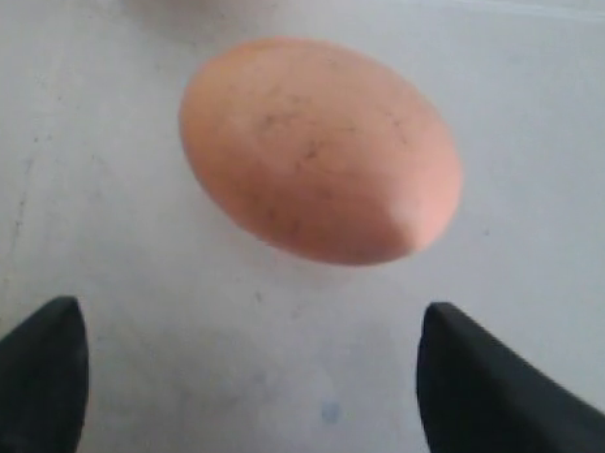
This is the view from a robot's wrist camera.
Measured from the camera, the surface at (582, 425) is 3.3 inches away.
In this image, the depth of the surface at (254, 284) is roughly 6.0 inches.
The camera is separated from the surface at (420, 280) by 6.2 inches.
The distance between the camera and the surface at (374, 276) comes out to 6.2 inches.
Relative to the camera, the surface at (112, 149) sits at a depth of 6.0 inches.
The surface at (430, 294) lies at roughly 6.2 inches from the camera.
